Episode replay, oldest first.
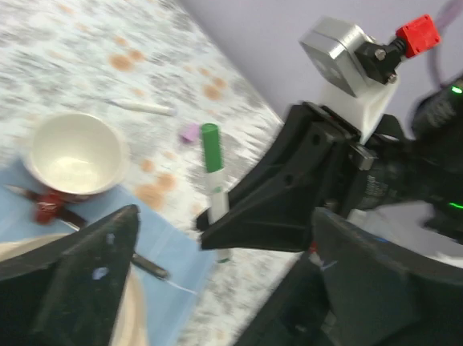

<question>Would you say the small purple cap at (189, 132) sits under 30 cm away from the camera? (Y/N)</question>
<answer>N</answer>
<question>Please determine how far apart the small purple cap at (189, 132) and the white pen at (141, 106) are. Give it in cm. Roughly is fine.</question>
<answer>The Euclidean distance from the small purple cap at (189, 132) to the white pen at (141, 106) measures 9 cm.</answer>
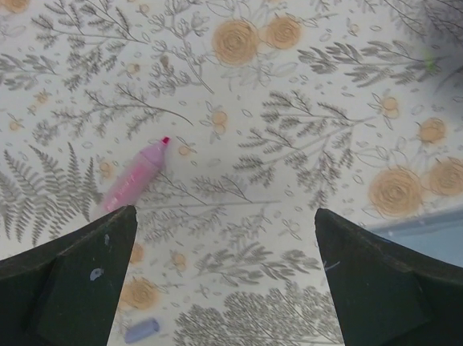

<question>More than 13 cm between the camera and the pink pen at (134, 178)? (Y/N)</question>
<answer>Y</answer>
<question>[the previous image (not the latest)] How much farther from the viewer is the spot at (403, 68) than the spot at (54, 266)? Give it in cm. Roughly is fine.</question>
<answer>The spot at (403, 68) is more remote from the camera than the spot at (54, 266) by 49 cm.</answer>
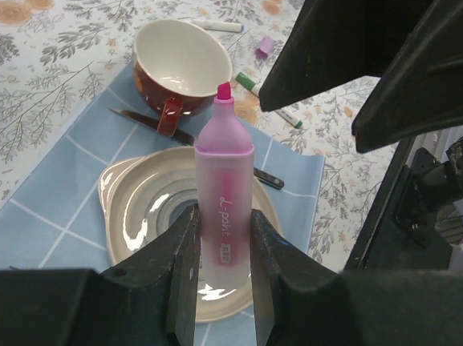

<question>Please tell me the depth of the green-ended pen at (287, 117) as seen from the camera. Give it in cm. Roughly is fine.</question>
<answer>Along the camera's viewing axis, the green-ended pen at (287, 117) is 48 cm out.</answer>
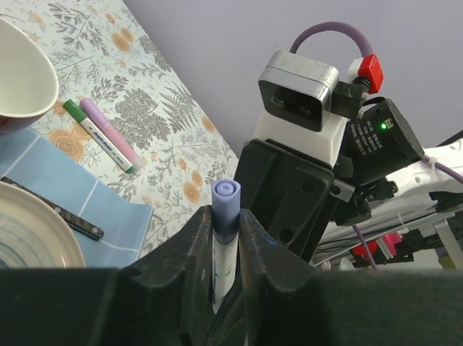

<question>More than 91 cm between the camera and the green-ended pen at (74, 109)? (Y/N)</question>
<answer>N</answer>
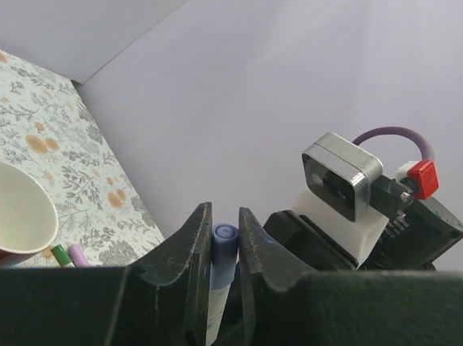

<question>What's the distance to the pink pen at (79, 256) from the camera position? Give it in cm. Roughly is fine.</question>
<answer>The camera is separated from the pink pen at (79, 256) by 44 cm.</answer>
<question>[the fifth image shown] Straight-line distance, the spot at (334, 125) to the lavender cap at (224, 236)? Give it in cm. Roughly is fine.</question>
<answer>The distance from the spot at (334, 125) to the lavender cap at (224, 236) is 66 cm.</answer>
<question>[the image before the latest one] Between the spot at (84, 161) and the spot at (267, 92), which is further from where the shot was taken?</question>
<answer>Of the spot at (267, 92) and the spot at (84, 161), the more remote from the camera is the spot at (84, 161).</answer>
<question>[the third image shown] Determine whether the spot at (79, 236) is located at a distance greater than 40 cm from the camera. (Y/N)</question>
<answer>N</answer>
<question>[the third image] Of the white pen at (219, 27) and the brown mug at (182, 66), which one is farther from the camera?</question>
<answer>Seen from the camera, of the brown mug at (182, 66) and the white pen at (219, 27) the further one is the white pen.</answer>
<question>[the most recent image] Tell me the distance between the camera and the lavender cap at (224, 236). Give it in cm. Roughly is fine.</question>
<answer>The camera sees the lavender cap at (224, 236) at a depth of 13 cm.</answer>
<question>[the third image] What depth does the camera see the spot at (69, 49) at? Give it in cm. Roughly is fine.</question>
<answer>The distance from the camera to the spot at (69, 49) comes out to 38 cm.</answer>
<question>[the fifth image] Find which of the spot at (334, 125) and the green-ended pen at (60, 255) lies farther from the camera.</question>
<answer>Of the spot at (334, 125) and the green-ended pen at (60, 255), the more remote from the camera is the spot at (334, 125).</answer>
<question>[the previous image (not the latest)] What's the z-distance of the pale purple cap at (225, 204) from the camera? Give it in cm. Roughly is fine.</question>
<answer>The z-distance from the camera to the pale purple cap at (225, 204) is 13 cm.</answer>
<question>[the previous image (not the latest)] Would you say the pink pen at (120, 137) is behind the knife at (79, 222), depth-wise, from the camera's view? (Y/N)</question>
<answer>Y</answer>
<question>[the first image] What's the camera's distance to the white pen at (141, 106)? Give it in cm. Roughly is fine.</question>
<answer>From the lens, the white pen at (141, 106) is about 54 cm away.</answer>
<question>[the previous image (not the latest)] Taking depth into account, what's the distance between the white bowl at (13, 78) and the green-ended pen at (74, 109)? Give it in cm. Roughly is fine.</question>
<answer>distance from the white bowl at (13, 78) to the green-ended pen at (74, 109) is roughly 10 cm</answer>
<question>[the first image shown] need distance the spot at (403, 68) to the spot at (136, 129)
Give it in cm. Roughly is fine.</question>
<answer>The distance separating the spot at (403, 68) and the spot at (136, 129) is roughly 48 cm.</answer>
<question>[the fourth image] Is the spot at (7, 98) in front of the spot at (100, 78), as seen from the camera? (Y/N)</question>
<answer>Y</answer>
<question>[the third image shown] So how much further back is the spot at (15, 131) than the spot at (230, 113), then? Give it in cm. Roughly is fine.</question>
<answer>The difference in camera distance, the spot at (15, 131) minus the spot at (230, 113), is 20 cm.</answer>
